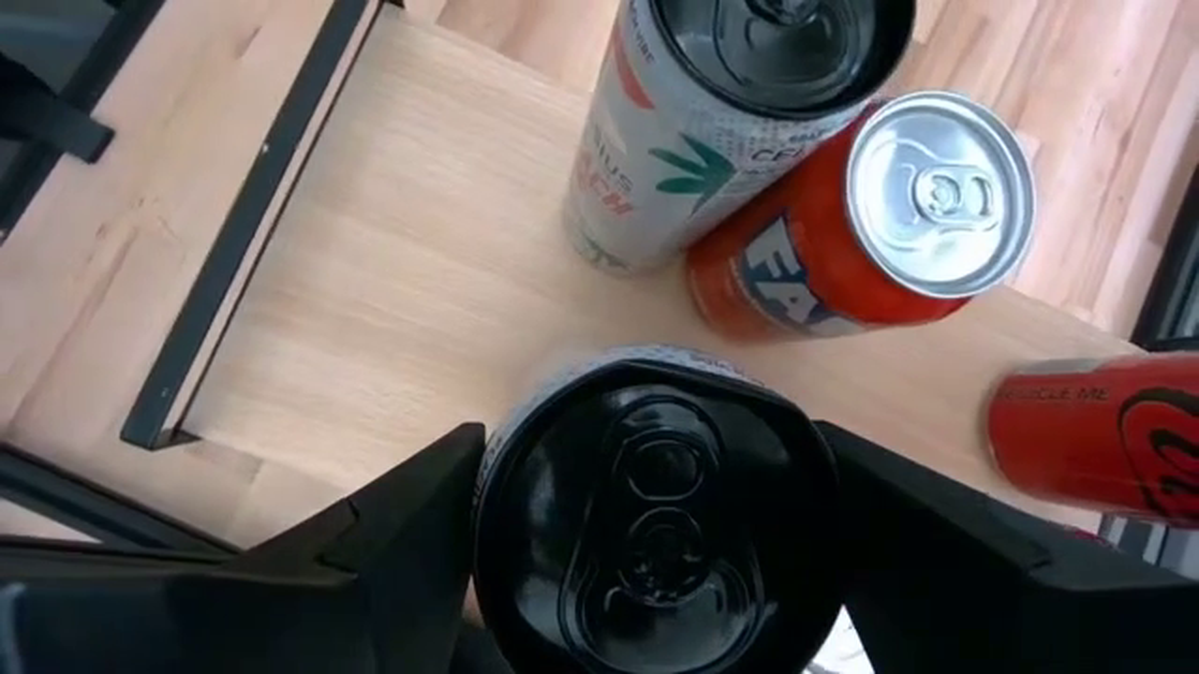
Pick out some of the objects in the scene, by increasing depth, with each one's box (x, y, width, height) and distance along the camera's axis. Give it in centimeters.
1. white can: [564, 0, 350, 273]; 11.6 cm
2. red soda can: [688, 92, 346, 249]; 15.2 cm
3. red soda can: [987, 354, 212, 172]; 21.9 cm

